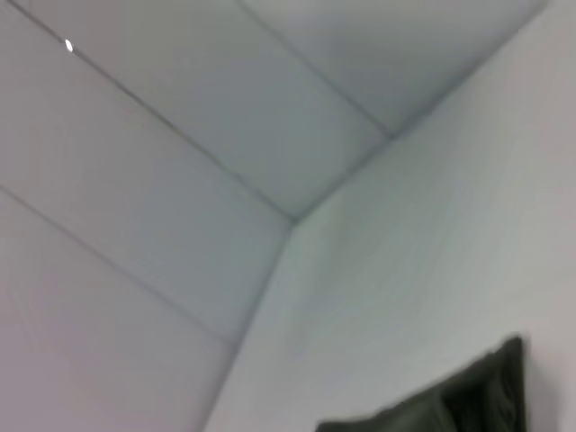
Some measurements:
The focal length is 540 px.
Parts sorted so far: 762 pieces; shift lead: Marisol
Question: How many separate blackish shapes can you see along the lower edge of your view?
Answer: Just one

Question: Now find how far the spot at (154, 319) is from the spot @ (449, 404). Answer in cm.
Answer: 76.8 cm

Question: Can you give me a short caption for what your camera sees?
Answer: Pale panels with thin grey seams meet a plain whitish surface at a tilted angle.

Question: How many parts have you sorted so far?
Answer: I have sorted 762 pieces so far.

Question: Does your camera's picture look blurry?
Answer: Yes, the picture looks blurry.

